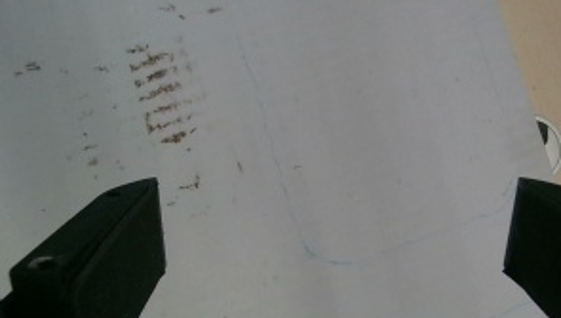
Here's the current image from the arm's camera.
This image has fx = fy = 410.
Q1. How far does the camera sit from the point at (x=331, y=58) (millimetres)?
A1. About 302 mm.

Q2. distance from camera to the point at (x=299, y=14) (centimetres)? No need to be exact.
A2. Maybe 30 cm.

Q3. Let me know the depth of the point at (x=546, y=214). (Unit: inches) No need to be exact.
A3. The camera is 3 in from the point at (x=546, y=214).

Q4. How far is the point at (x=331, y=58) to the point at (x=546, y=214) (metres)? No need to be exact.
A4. Approximately 0.24 m.

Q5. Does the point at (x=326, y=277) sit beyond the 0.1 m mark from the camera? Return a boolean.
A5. true

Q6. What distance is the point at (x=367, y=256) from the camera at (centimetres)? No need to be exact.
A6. 29 cm.

